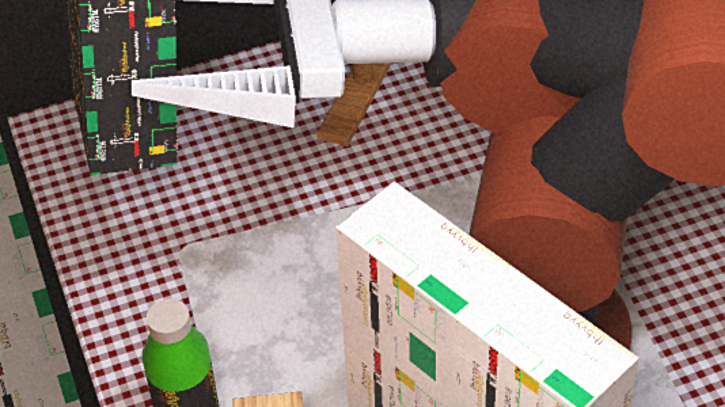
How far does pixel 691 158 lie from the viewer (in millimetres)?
953

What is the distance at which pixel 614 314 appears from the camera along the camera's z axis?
121.2cm

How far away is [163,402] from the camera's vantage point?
3.708 feet

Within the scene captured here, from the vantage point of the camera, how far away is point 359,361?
105.2 centimetres

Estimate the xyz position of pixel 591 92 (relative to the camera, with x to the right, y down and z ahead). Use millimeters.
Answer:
(153, -74, 1018)

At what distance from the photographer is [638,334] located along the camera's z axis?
1.24 m

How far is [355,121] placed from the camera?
1395mm

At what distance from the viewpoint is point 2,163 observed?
8.744 ft

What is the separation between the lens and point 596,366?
2.898 feet

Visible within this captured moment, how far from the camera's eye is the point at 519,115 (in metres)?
1.09
